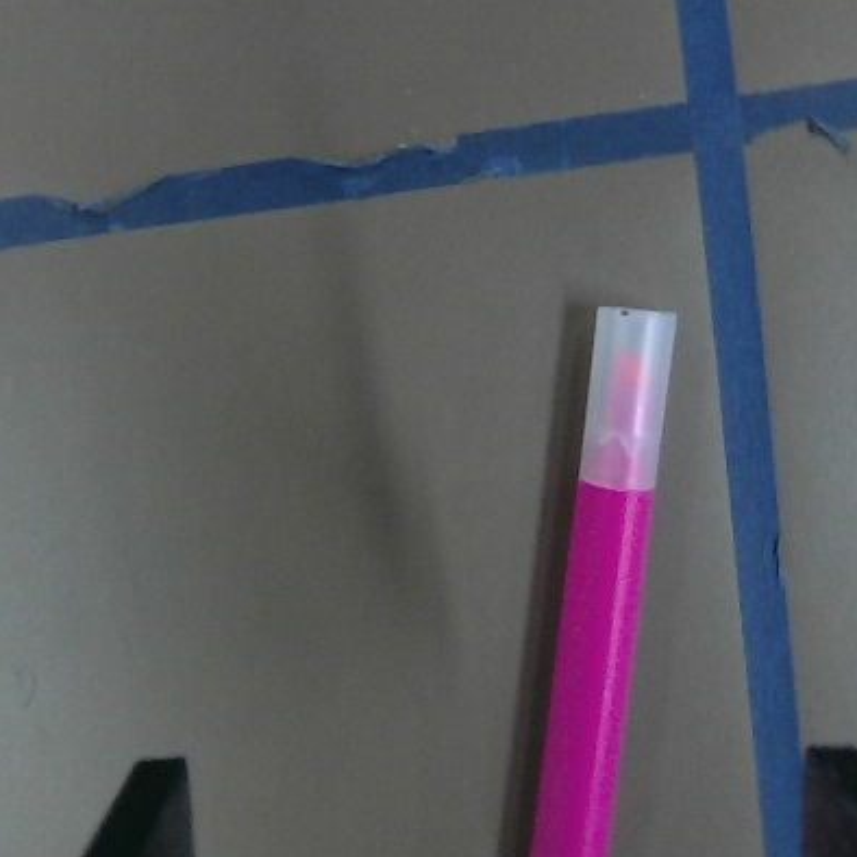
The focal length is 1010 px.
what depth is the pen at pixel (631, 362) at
0.199 m.
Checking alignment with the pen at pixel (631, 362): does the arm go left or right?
Right.
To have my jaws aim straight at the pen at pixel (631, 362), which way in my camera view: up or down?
Up.
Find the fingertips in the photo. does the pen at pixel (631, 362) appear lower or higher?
Higher.
